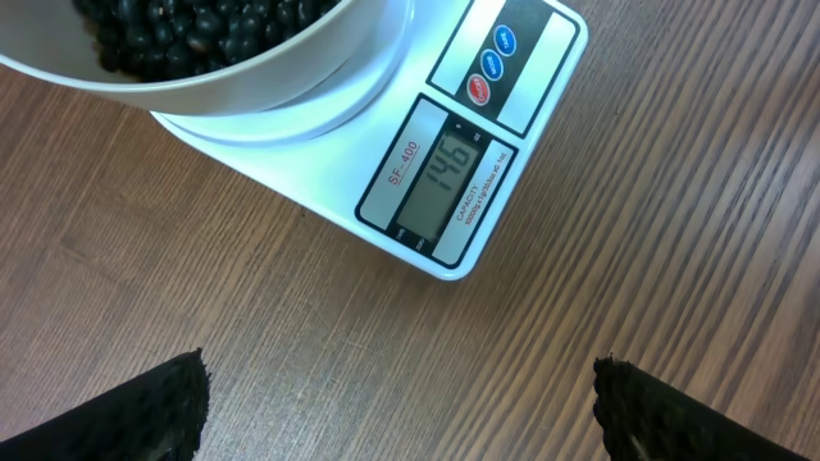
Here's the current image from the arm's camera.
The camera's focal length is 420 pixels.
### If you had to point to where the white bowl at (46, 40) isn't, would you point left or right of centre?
right

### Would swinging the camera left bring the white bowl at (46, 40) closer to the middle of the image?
yes

